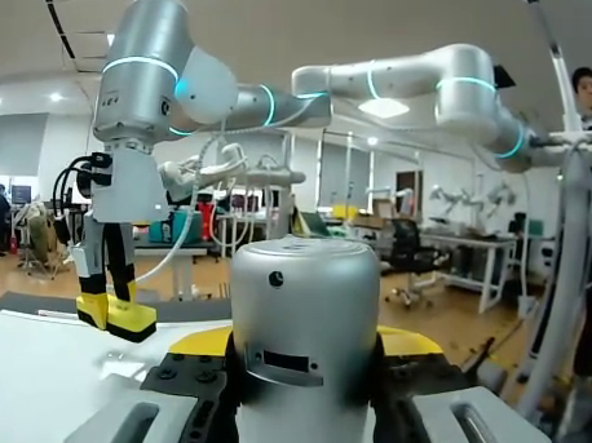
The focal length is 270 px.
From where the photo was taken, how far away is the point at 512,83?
2105 millimetres

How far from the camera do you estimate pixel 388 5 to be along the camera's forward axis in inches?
62.70

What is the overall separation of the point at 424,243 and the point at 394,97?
9.797ft

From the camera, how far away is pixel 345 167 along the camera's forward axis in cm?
486.6

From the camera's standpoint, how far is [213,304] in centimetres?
53.6

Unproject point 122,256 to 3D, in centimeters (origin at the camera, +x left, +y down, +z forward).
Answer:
(21.5, 4.4, 28.7)

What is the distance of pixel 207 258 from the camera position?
14.232 ft

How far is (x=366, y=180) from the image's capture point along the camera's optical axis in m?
4.897

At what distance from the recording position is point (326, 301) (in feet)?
0.237

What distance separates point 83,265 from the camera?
0.223m

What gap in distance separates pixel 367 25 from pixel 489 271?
262.7cm

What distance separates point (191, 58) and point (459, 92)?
1.443 ft

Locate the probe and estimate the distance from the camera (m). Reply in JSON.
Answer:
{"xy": [304, 372], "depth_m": 0.072}

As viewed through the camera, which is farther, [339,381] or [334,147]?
[334,147]

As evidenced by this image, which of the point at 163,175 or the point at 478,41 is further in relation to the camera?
the point at 478,41

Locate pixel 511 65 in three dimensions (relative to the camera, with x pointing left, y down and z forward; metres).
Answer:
(-2.209, -1.615, 1.817)

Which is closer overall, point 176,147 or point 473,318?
point 473,318

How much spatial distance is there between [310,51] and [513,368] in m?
3.317
